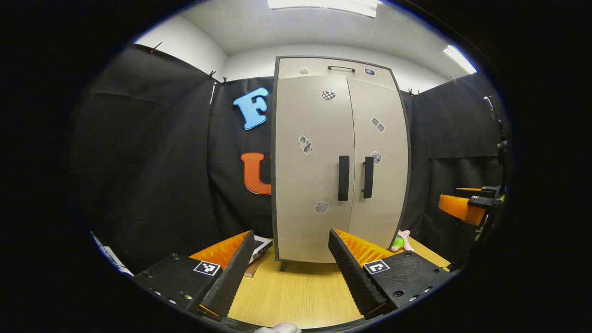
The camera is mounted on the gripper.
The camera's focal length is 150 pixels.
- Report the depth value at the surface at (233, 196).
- 944 millimetres.
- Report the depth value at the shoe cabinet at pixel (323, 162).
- 418 millimetres.
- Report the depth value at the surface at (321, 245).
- 439 millimetres.
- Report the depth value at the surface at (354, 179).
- 414 millimetres.
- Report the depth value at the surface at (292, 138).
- 424 millimetres.
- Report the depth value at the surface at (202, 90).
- 760 millimetres.
